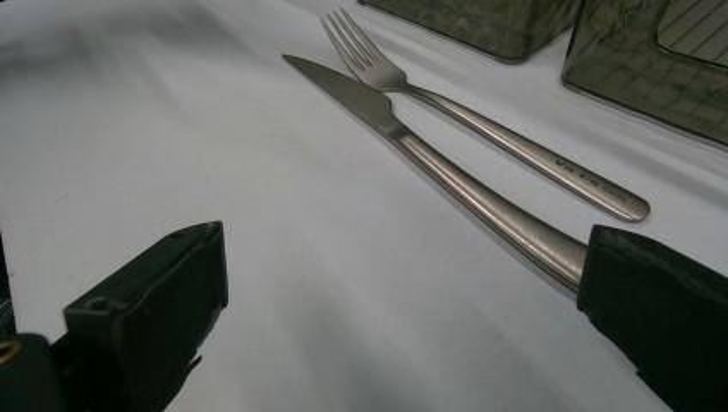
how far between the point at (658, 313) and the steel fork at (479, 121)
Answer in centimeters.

13 cm

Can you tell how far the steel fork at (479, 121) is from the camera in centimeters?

18 cm

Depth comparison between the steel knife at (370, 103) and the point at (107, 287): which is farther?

The steel knife at (370, 103)

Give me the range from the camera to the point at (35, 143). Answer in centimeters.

23 cm

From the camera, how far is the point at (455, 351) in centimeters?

12 cm

